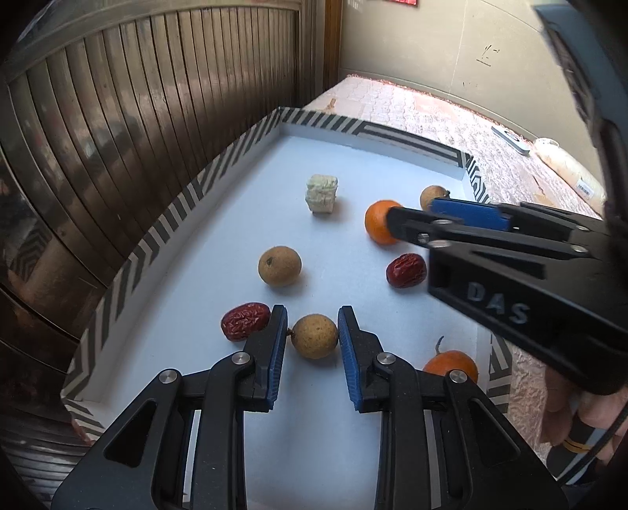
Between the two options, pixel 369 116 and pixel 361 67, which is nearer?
pixel 369 116

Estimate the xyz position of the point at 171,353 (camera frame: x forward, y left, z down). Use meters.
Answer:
(0.119, 0.083, 0.058)

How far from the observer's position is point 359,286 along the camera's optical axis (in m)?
0.149

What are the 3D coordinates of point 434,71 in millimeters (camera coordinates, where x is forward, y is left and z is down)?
(512, -384, -576)

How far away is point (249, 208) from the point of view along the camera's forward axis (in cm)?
18.6

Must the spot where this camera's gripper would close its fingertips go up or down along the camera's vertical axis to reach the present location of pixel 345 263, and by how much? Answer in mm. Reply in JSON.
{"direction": "up", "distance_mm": 30}

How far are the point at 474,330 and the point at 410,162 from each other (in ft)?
0.601

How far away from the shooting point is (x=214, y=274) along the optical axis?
0.495ft

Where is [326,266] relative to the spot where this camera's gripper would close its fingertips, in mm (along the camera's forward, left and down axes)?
(26, -10, -28)

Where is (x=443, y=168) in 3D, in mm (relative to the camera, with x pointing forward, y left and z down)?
(222, -144, -95)

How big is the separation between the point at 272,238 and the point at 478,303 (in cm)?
13.8

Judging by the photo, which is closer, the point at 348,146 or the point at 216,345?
the point at 216,345

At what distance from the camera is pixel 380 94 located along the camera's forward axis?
40.0 centimetres

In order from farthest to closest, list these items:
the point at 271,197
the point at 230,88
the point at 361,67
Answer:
the point at 361,67 > the point at 230,88 > the point at 271,197

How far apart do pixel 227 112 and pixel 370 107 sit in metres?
0.238

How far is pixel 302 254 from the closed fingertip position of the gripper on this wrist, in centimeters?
4.8

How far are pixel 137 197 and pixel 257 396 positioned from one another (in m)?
0.270

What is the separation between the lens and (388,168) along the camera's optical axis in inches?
8.87

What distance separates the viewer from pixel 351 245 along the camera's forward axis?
0.548 ft

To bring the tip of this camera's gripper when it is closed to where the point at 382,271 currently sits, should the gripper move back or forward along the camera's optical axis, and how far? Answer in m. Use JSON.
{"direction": "forward", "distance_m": 0.025}

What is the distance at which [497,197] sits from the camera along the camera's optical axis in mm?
215

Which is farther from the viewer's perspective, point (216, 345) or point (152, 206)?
point (152, 206)

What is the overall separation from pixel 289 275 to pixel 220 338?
55mm

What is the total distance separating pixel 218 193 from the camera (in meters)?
0.184

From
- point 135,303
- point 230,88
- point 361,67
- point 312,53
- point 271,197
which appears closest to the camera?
point 135,303

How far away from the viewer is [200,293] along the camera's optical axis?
142 millimetres

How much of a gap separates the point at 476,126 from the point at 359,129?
345 mm
